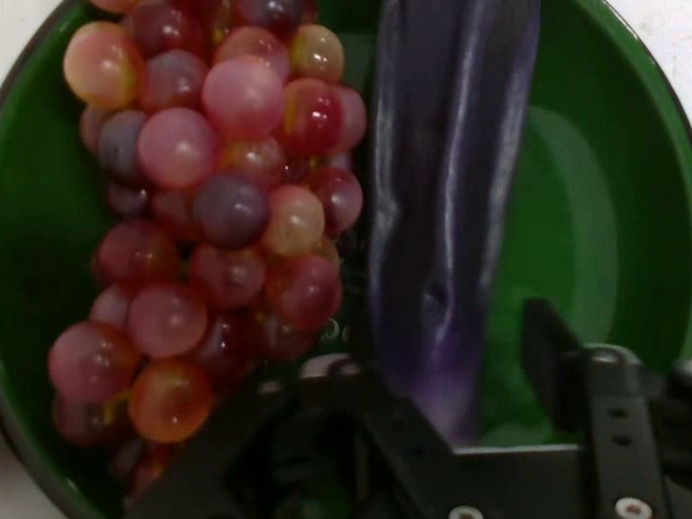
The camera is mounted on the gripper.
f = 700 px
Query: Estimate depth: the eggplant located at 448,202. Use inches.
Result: 7.4 in from the camera.
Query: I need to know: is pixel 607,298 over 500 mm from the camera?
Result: nope
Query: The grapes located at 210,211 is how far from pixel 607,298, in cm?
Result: About 13.4 cm, straight-line.
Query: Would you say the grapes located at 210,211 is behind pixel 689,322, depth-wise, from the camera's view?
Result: nope
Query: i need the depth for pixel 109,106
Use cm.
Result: About 19.1 cm from the camera.
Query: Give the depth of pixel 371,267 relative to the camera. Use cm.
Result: Estimated at 19.6 cm.
